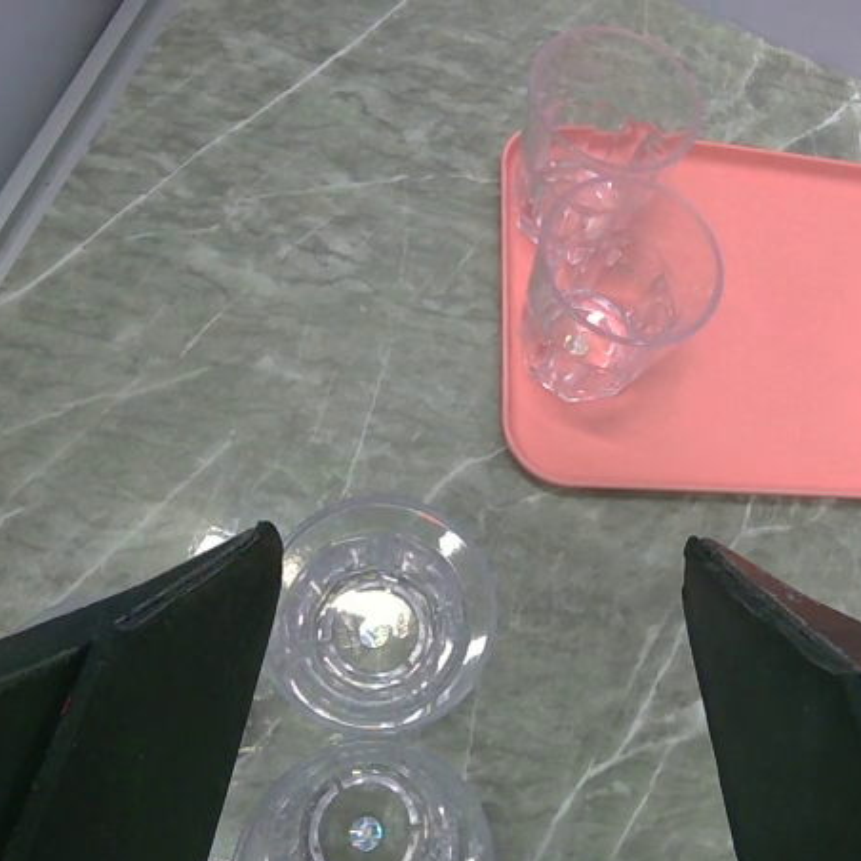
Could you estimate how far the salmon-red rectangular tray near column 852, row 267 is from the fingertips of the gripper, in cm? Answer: 40.1 cm
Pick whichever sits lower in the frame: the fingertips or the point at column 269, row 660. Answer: the point at column 269, row 660
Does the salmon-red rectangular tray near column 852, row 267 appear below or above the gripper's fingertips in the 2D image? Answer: above
